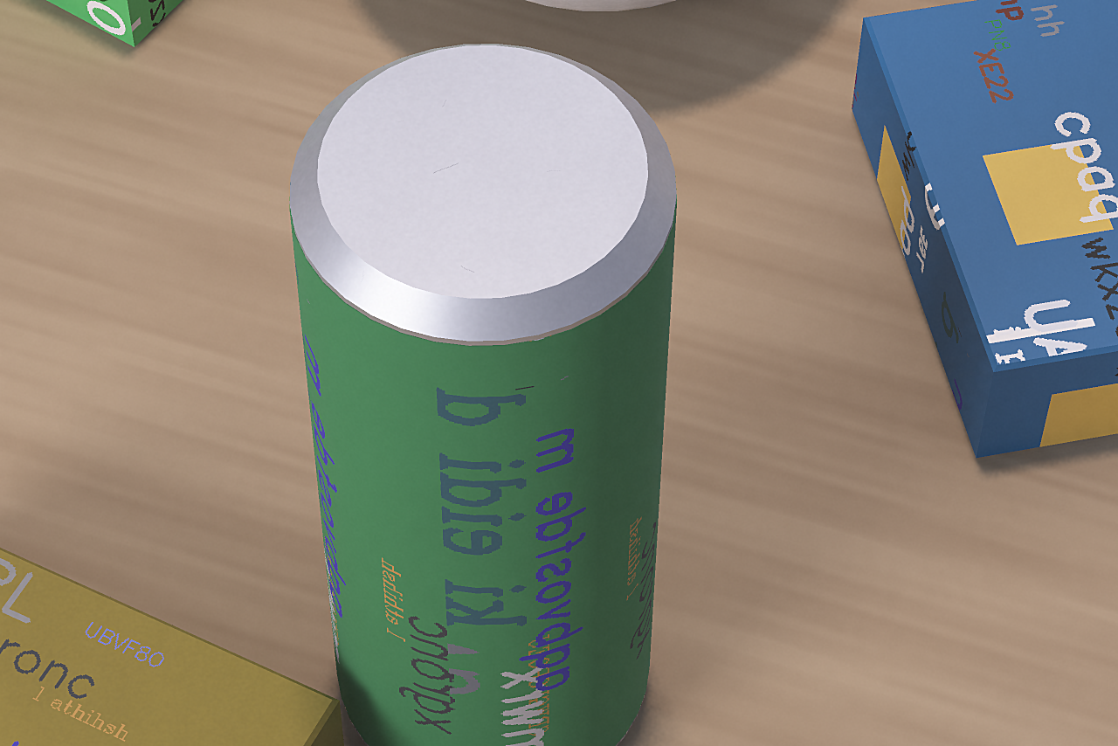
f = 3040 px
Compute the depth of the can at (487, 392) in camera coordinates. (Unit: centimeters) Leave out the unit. 41.0
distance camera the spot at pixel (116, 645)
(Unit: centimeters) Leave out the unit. 49.1
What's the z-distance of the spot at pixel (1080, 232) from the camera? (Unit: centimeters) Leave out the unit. 54.4
